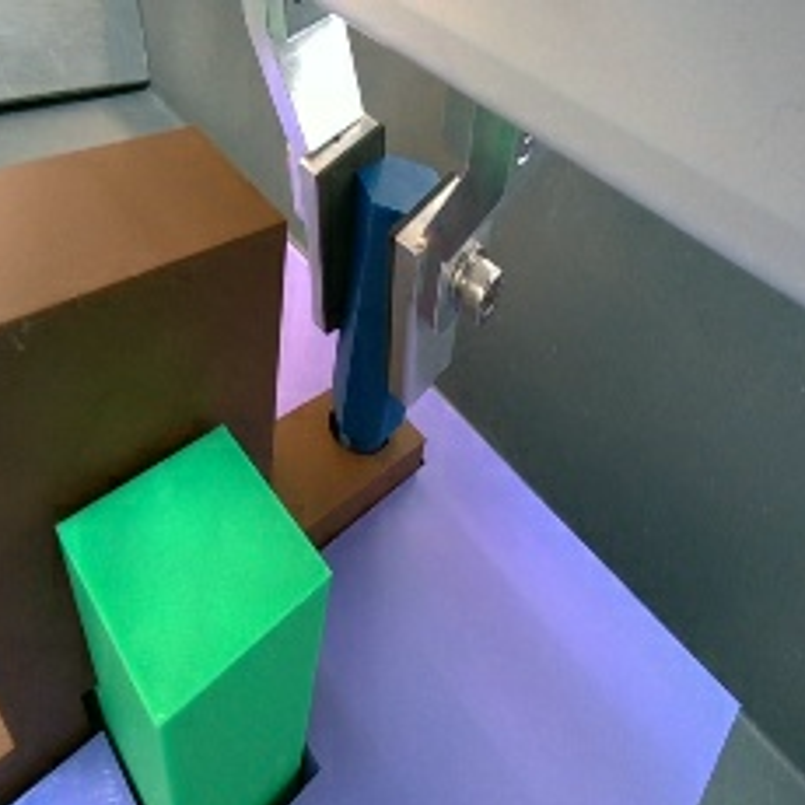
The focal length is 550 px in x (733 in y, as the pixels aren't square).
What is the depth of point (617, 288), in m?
0.221
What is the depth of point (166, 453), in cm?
9.4
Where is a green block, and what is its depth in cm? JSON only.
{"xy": [201, 600], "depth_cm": 7.8}
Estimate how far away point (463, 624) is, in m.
0.147
